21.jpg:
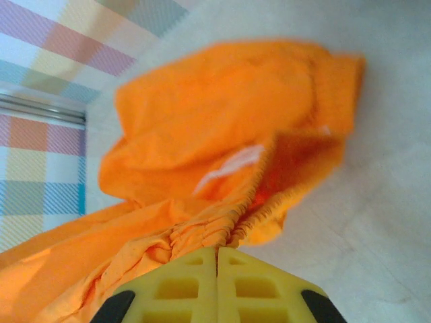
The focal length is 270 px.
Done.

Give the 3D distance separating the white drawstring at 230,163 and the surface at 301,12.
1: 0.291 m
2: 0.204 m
2
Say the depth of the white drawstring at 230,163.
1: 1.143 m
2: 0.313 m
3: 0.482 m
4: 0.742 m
2
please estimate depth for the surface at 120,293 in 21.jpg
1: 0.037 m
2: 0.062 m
2
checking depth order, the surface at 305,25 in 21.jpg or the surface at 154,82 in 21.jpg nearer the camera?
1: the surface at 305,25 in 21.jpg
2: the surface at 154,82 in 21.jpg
1
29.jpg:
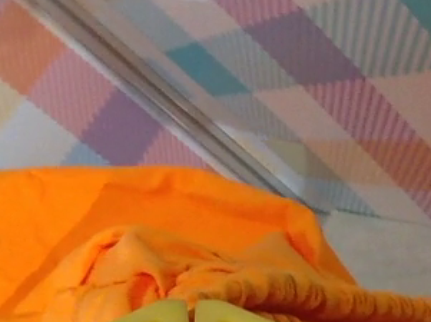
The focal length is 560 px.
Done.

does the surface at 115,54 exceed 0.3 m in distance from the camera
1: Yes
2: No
1
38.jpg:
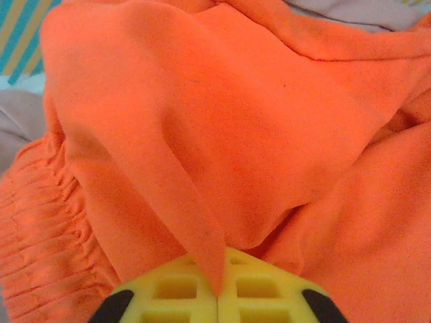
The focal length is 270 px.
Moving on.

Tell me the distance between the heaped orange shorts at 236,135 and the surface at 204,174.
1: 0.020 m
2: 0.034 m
1
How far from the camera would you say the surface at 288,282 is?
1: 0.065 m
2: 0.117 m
1
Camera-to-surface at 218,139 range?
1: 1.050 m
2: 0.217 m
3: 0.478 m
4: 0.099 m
4
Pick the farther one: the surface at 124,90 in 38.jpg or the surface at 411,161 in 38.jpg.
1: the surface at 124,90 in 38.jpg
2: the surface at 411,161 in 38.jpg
2
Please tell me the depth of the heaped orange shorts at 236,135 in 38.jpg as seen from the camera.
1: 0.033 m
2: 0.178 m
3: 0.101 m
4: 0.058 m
3
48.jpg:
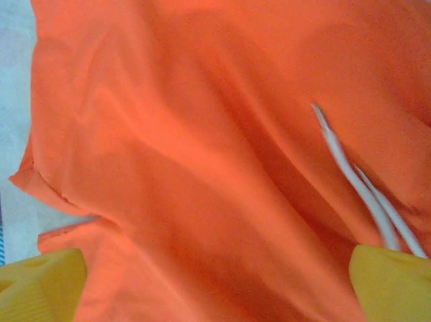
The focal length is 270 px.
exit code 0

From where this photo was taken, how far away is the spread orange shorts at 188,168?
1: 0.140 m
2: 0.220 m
2
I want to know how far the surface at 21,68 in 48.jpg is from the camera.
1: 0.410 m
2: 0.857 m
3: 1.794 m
1
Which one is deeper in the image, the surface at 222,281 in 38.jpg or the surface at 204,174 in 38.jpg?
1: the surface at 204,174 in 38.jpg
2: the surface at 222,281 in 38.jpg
1
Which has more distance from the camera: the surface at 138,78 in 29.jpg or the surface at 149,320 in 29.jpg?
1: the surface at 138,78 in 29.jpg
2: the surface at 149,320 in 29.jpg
1
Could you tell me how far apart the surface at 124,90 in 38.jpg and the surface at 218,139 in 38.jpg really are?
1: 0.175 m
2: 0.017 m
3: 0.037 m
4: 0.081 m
3
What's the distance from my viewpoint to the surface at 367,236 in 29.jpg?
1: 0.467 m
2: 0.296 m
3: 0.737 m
3
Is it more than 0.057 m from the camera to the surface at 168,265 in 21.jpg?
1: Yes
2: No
1
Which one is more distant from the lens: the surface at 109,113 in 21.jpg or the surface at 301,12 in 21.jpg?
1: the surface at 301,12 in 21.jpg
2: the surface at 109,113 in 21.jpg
2
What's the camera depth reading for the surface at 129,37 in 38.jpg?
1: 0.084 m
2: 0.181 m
1
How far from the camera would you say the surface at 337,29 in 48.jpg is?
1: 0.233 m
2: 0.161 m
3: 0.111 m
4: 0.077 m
2
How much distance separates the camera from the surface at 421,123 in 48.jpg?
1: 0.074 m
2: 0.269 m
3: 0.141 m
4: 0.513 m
3
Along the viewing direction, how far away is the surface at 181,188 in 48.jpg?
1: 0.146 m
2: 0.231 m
2
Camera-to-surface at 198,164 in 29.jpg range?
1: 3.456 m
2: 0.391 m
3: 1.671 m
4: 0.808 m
4
